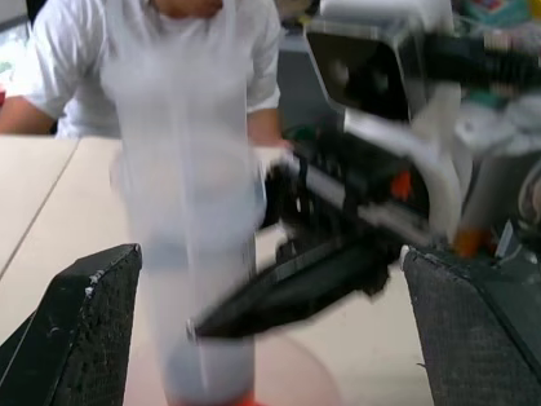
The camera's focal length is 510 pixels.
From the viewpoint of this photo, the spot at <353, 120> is 218 mm away.
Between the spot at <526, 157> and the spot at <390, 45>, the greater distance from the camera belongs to the spot at <526, 157>.
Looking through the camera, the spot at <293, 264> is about 164 mm away.
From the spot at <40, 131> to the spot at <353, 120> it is 808 mm.
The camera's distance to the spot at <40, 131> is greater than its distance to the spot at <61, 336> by 819 mm.
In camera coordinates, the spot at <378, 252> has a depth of 176 mm.
